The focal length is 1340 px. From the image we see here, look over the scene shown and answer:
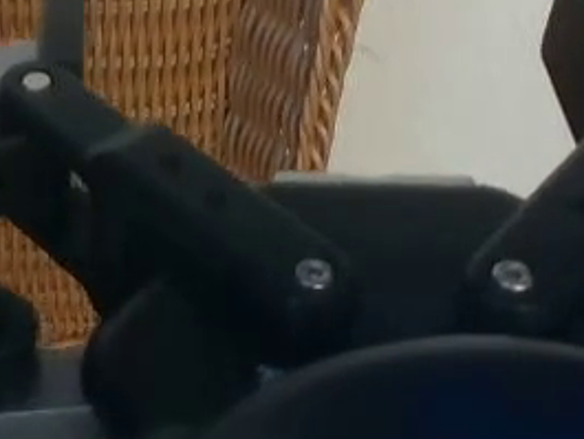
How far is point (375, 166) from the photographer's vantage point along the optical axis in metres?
0.598

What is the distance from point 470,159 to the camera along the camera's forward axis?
60.8 centimetres

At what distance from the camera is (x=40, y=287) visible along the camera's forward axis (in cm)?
57.8

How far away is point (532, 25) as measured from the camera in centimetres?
56.7

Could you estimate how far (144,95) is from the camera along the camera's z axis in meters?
0.526

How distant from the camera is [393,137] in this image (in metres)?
0.589

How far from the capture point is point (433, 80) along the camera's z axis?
1.883 feet

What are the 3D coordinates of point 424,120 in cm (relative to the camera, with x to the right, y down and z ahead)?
(5.7, -4.3, 58.7)

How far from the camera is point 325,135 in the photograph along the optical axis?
494mm

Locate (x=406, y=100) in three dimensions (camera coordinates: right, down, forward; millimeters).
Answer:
(49, -51, 577)

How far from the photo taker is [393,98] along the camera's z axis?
1.886 ft
